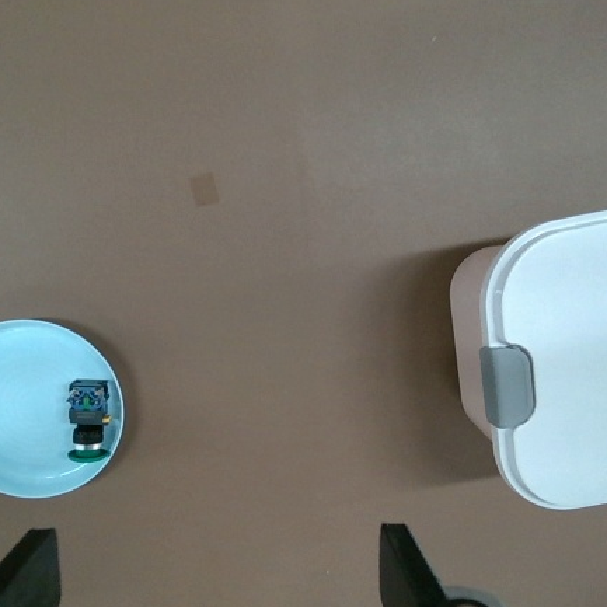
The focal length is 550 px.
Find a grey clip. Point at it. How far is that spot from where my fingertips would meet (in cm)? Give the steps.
Where the fingertips would meet: at (222, 535), depth ≈ 16.4 cm
Grey clip: at (505, 384), depth ≈ 41.8 cm
Ahead = object depth − fingertip depth = 41.8 − 16.4 = 25.4 cm
Right of the fingertips ≈ 20.2 cm
Down from the fingertips ≈ -2.0 cm
Straight-line distance = √(ahead² + right² + down²) = √(25.4² + 20.2² + (-2.0)²) = 32.5 cm
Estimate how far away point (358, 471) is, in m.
0.582
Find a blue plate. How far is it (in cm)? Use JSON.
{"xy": [2, 424], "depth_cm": 55.0}
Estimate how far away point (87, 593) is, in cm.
58.8
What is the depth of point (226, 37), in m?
0.507
